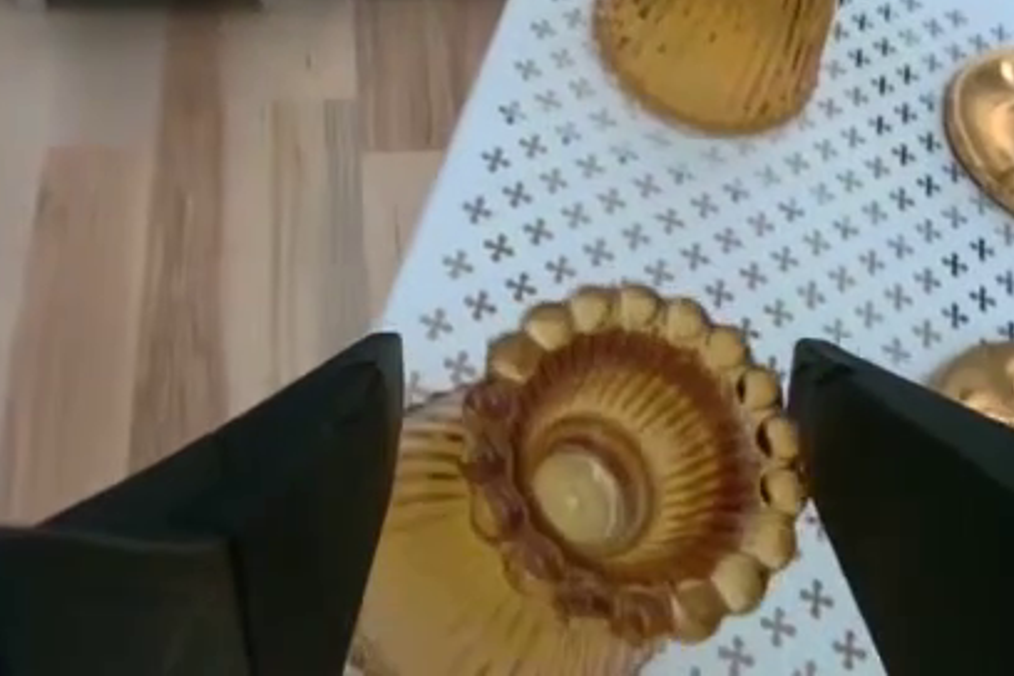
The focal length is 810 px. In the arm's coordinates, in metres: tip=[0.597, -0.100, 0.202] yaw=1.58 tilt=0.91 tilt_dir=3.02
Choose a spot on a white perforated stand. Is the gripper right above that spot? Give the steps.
White perforated stand: pixel (846, 254)
Spot straight below the gripper: (596, 374)
Offset right in the picture ≈ 0.090 m
Offset up in the picture ≈ 0.065 m
Picture right, in the arm's axes = (cos(yaw), sin(yaw)) = (cos(1.58), sin(1.58)) = (-0.009, 1.000)
Picture up, in the arm's axes = (-sin(yaw), cos(yaw)) = (-1.000, -0.009)
Move = offset right × picture right + offset up × picture up = 0.090 × (-0.009, 1.000) + 0.065 × (-1.000, -0.009) = (-0.066, 0.089) m
New position = tip + move = (0.597, -0.100) + (-0.066, 0.089) = (0.531, -0.011) m
Length of the move = √((-0.066)² + 0.089²) = 0.111 m
Lined up (within 0.02 m)? 0.111 ≥ 0.02, so no
